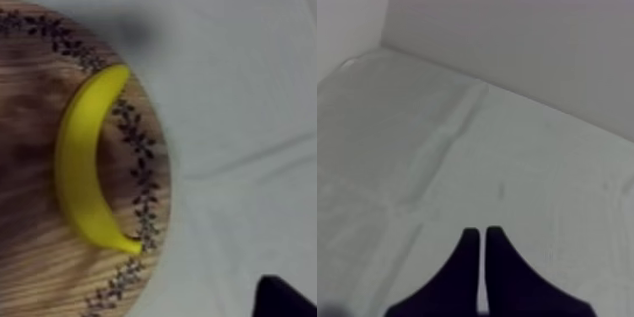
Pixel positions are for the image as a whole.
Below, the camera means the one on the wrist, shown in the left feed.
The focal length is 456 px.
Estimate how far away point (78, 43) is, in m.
0.35
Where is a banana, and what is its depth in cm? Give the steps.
Position in the image: (86, 164)
Endpoints: (88, 79), (101, 246)
Size in pixels = sqrt((101 - 88)**2 + (246 - 79)**2) = 168 px
True size ~ 12.7 cm
Depth = focal length * true size / size in pixels = 456 * 12.7 / 168 = 34.5 cm
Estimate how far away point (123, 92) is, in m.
0.36
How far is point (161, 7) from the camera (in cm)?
37.2
